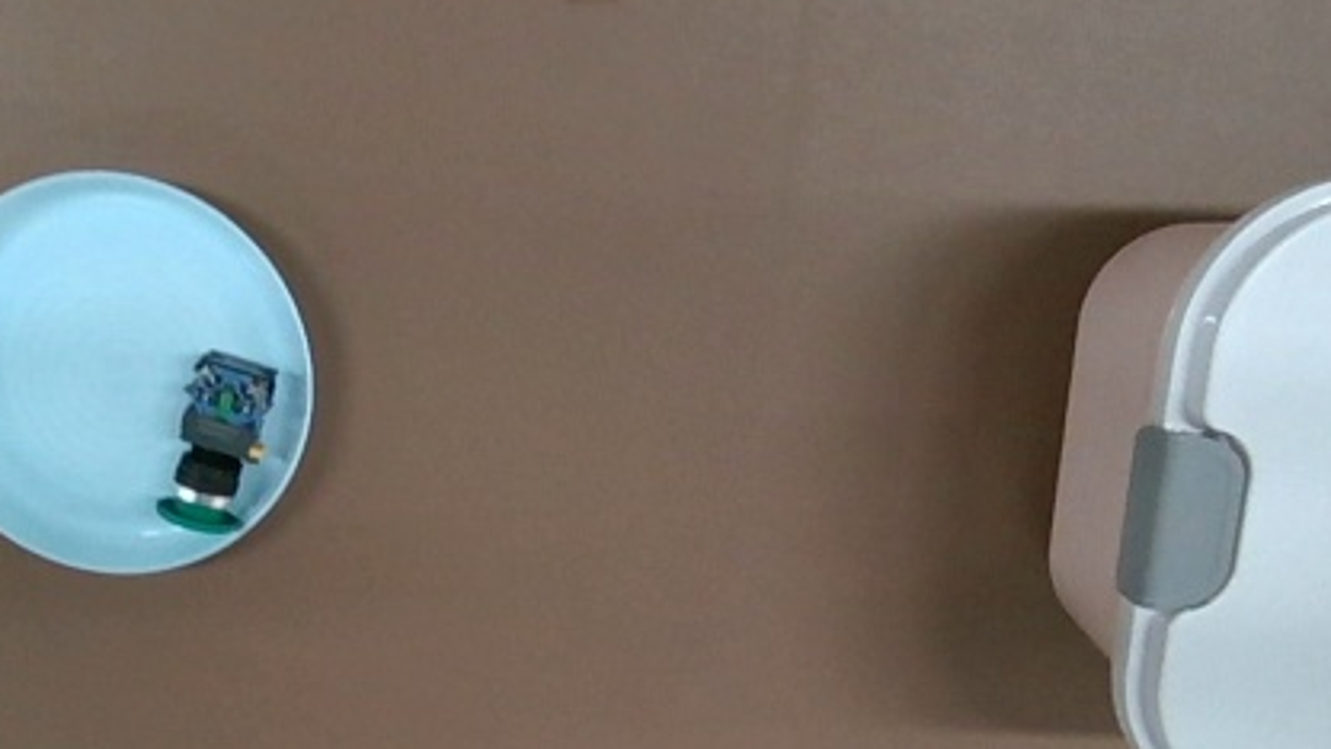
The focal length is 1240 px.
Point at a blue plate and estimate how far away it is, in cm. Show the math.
Position in the image: (75, 305)
Endpoints: (110, 174), (110, 571)
Apparent span = 571 − 174 = 397 px
Physical span ≈ 18.3 cm
Distance = focal length × physical span / apparent span = 1240 × 18.3 / 397 = 57.2 cm
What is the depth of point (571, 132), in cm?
54.9
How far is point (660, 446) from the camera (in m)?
0.585
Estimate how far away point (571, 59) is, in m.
0.541
